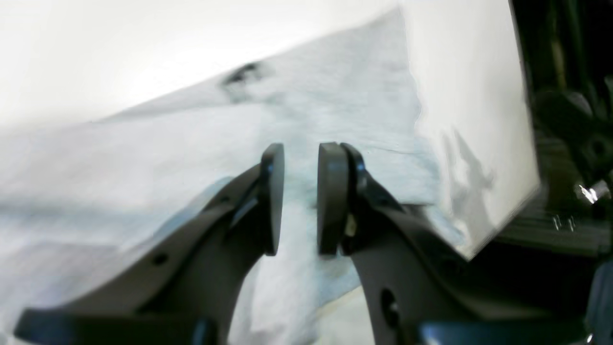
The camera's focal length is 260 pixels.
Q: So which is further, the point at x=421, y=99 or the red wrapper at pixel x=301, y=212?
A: There isn't a red wrapper in this view.
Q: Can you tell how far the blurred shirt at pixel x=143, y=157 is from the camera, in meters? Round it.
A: 0.17 meters
